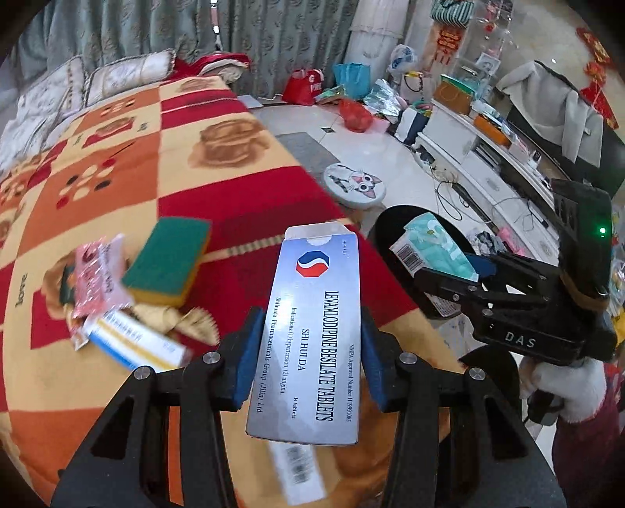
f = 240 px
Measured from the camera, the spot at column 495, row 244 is 41.9 inches away.
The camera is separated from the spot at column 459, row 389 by 2.5 inches.
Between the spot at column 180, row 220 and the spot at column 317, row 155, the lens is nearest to the spot at column 180, row 220.
